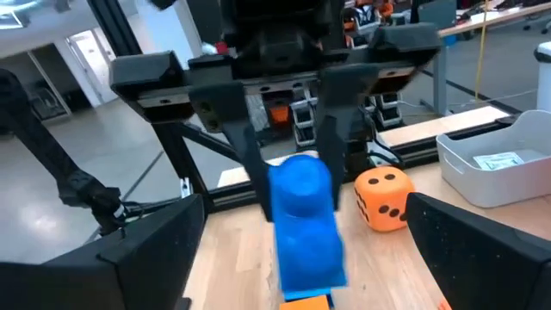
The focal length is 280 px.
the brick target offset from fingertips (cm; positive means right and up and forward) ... (0.2, -1.8, 1.1)
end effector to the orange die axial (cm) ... 28.3
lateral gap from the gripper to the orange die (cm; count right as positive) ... 15.0
